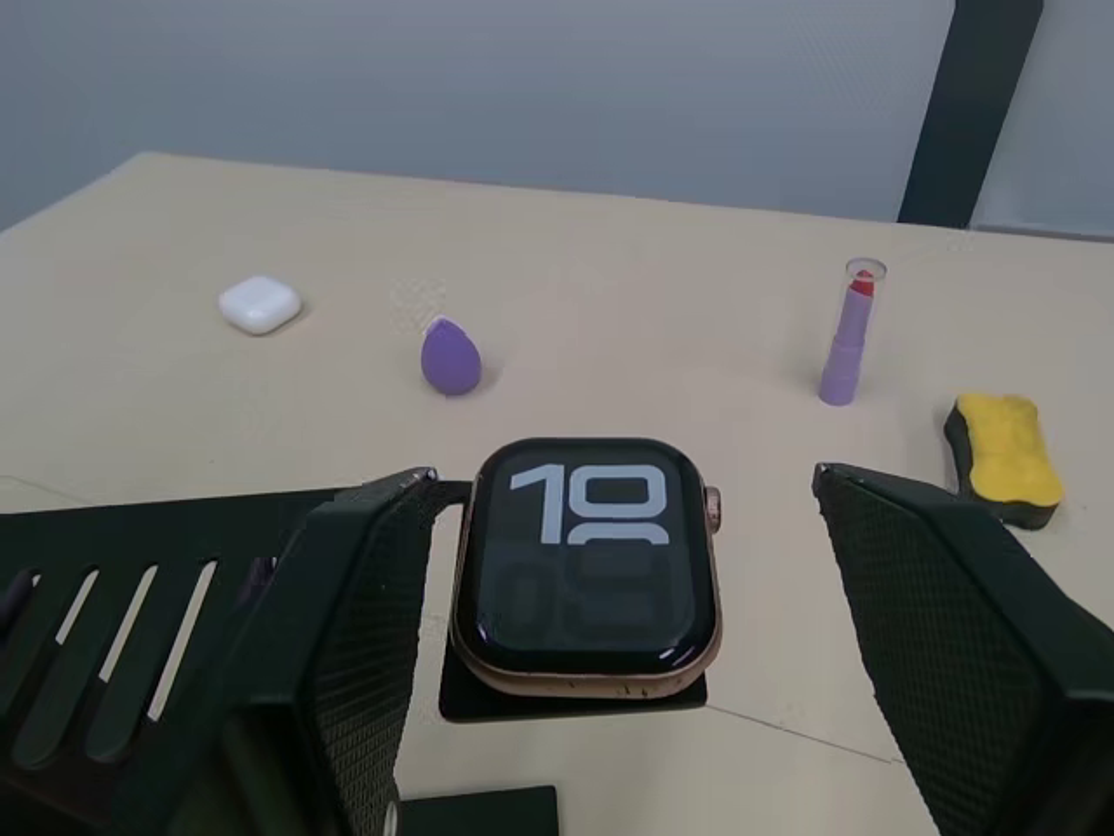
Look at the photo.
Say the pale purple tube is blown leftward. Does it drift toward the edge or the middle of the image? The middle
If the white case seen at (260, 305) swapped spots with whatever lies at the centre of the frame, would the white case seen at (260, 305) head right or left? Right
